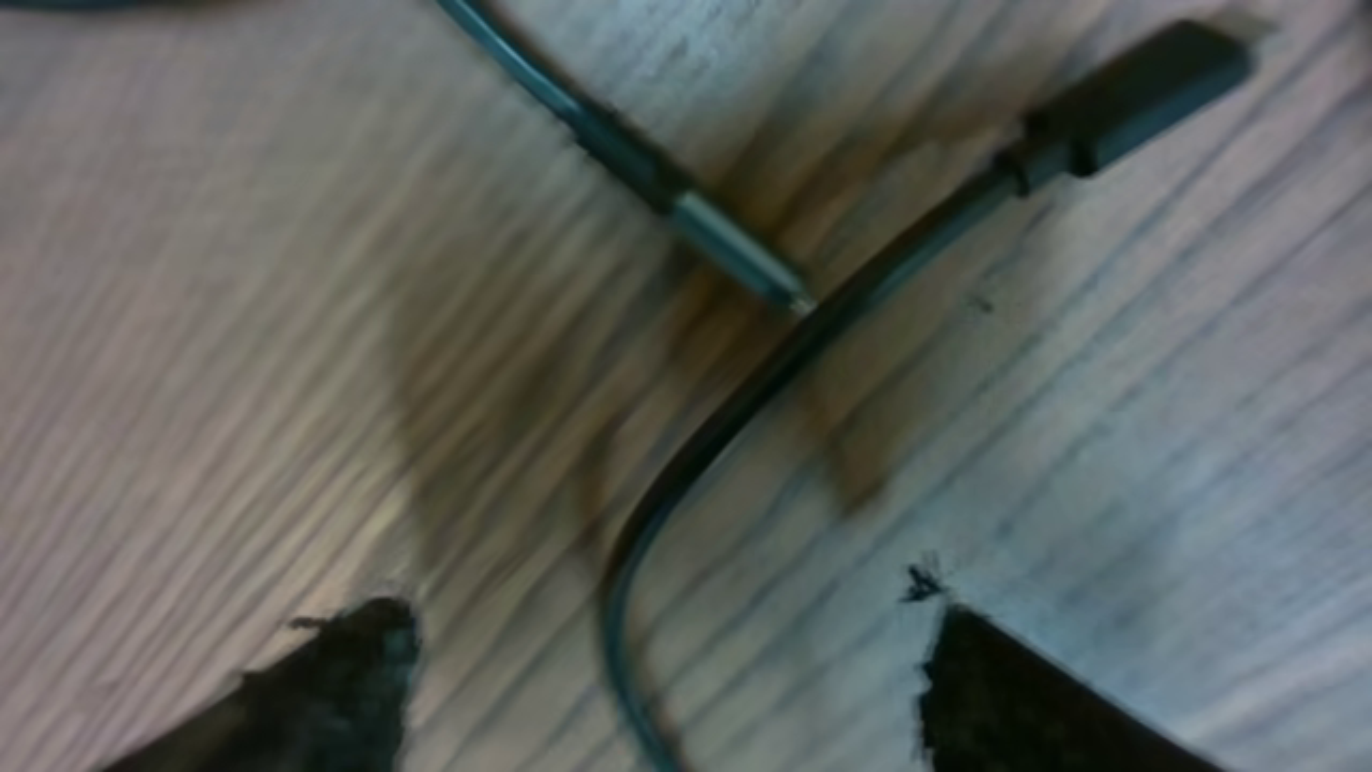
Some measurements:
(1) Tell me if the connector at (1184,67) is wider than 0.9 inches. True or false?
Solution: False
